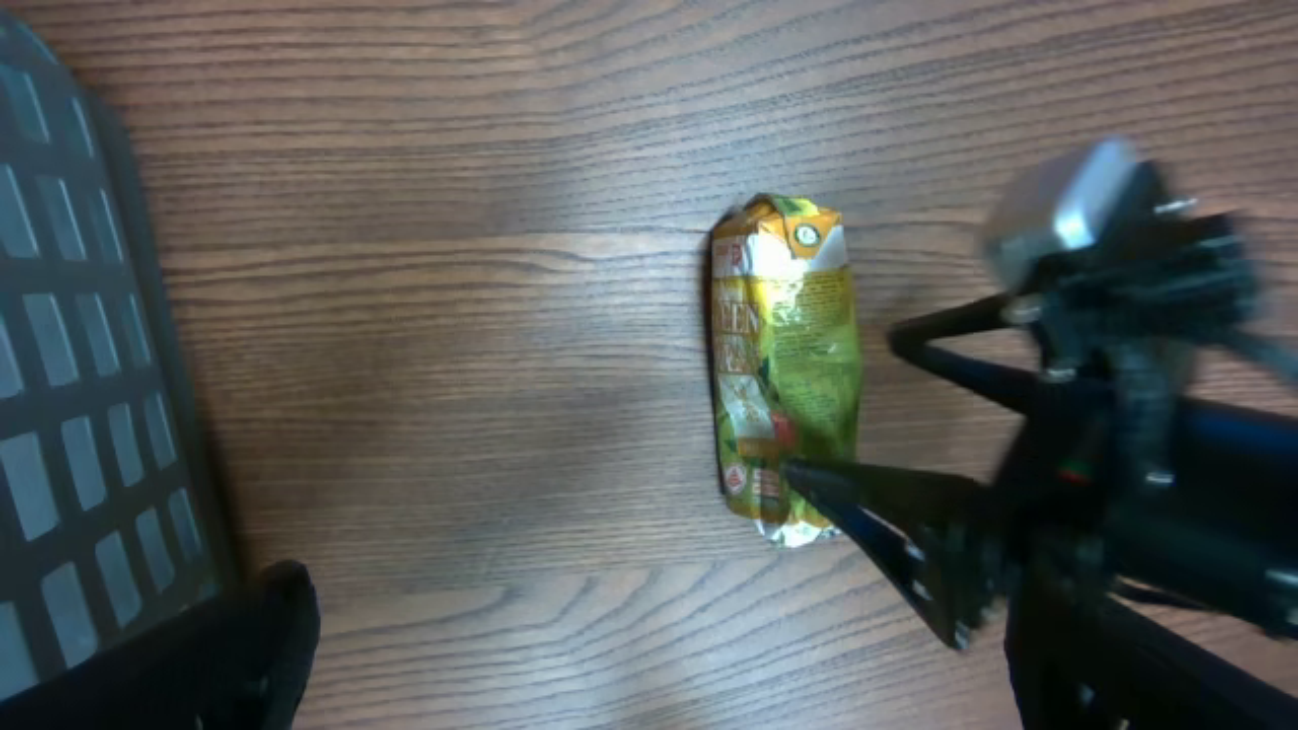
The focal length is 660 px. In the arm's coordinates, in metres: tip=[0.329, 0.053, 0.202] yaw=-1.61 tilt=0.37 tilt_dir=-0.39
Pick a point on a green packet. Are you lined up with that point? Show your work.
Green packet: at (785, 347)
Where the gripper would land: (591, 389)
Offset right in the picture ≈ 0.074 m
Offset up in the picture ≈ 0.023 m
Picture right, in the arm's axes = (cos(yaw), sin(yaw)) = (cos(-1.61), sin(-1.61)) = (-0.039, -0.999)
Picture up, in the arm's axes = (-sin(yaw), cos(yaw)) = (0.999, -0.039)
Move = offset right × picture right + offset up × picture up = 0.074 × (-0.039, -0.999) + 0.023 × (0.999, -0.039) = (0.020, -0.075) m
New position = tip + move = (0.329, 0.053) + (0.020, -0.075) = (0.349, -0.022) m
Distance to move = √(0.020² + (-0.075)²) = 0.078 m
Lined up (within 0.02 m)? 0.078 ≥ 0.02, so no
